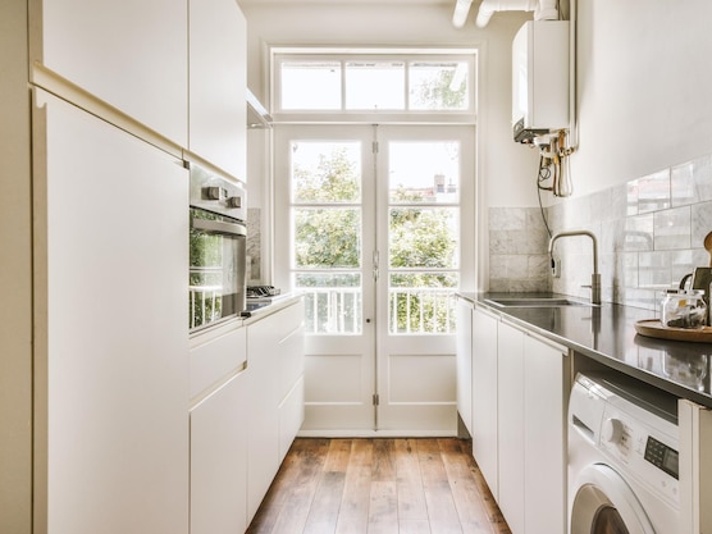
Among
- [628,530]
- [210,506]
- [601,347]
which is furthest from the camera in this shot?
[210,506]

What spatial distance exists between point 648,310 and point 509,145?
1522 mm

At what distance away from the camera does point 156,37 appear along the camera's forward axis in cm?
105

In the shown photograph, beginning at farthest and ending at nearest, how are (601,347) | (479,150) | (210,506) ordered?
1. (479,150)
2. (210,506)
3. (601,347)

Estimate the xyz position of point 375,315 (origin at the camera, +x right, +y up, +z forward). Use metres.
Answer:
(0.13, -0.32, 3.00)

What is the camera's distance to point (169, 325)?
3.54 feet

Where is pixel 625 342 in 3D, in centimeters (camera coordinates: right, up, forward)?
(63, -18, 106)

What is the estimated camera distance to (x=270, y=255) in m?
2.98

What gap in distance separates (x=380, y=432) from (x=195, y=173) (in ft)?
7.25

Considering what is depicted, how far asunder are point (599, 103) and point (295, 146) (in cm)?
177

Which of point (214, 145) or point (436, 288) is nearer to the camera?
point (214, 145)

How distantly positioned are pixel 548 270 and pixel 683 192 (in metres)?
1.39

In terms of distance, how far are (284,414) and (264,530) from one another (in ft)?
1.79

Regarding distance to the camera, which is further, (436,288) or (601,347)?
(436,288)

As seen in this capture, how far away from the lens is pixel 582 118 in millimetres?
2362

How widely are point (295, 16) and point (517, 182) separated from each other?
1.75 meters

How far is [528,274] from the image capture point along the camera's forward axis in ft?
9.48

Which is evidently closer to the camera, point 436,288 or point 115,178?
point 115,178

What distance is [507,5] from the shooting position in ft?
8.32

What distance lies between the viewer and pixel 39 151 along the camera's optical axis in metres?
0.67

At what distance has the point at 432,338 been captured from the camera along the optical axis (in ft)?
9.77

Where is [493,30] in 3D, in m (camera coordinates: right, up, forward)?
(0.86, 1.48, 2.88)

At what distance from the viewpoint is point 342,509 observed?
208cm
